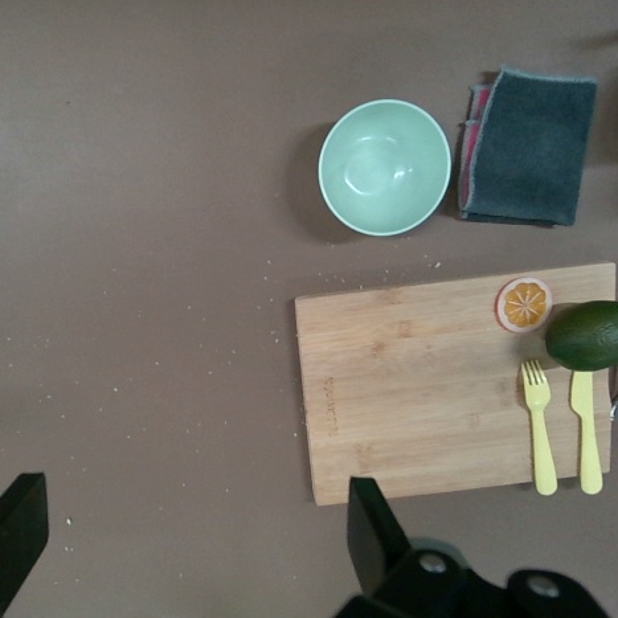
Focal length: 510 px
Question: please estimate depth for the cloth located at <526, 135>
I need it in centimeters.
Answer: It's about 48.8 cm away.

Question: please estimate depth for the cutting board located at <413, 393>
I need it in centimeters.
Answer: It's about 54.2 cm away.

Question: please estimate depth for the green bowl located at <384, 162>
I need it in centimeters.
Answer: It's about 49.6 cm away.

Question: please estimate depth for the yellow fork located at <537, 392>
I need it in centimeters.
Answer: It's about 53.1 cm away.

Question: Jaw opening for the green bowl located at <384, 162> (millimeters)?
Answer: It measures about 116 mm.

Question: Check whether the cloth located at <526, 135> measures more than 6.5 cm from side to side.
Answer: yes

